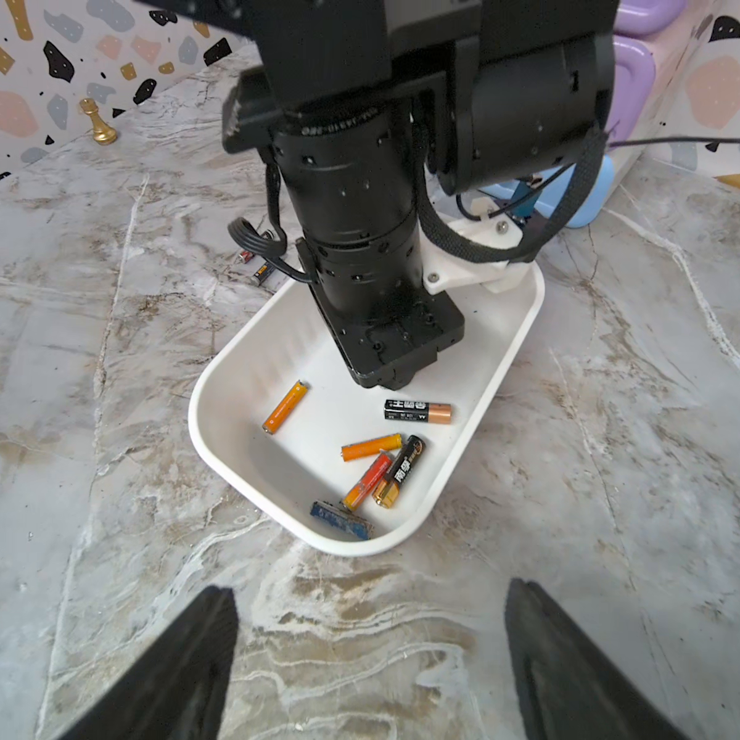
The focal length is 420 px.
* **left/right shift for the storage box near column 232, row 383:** left 10.0 cm
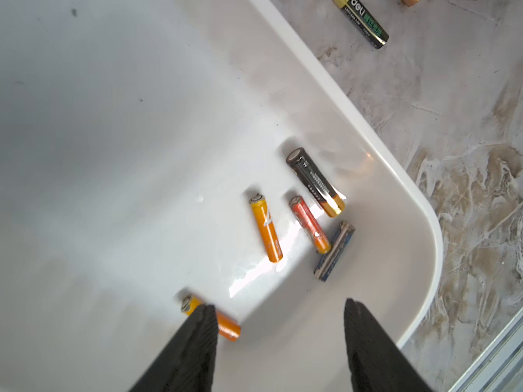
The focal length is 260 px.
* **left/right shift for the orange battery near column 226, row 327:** left 3.8 cm
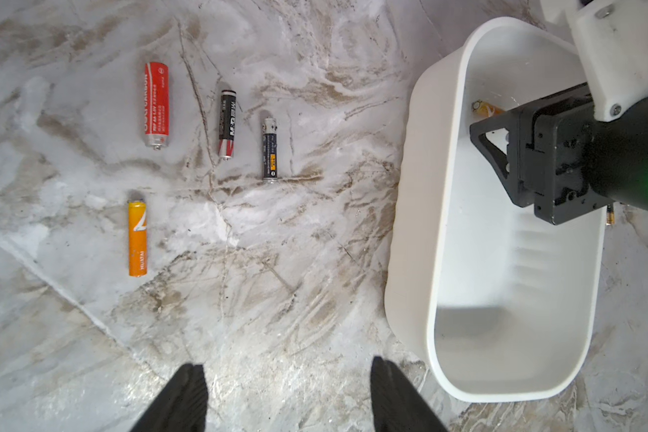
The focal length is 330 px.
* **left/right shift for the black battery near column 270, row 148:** left 1.4 cm
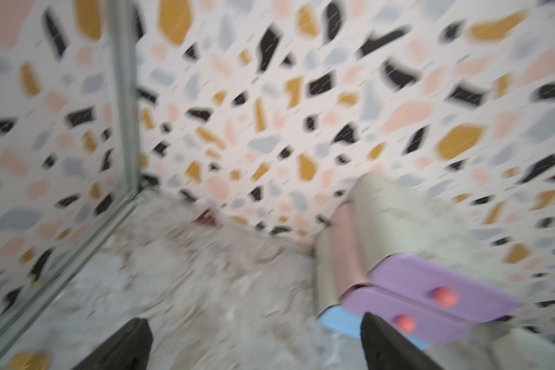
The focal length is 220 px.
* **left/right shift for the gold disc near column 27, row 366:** left 27.8 cm
